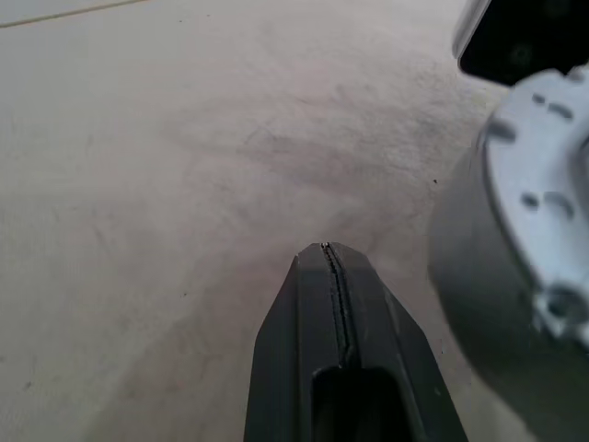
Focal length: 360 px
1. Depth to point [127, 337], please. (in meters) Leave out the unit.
0.113
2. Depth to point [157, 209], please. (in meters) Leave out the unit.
0.152
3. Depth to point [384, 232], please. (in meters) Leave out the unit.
0.160
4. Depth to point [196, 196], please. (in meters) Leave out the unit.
0.161
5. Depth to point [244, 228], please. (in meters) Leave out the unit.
0.152
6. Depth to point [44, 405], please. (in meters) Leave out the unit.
0.101
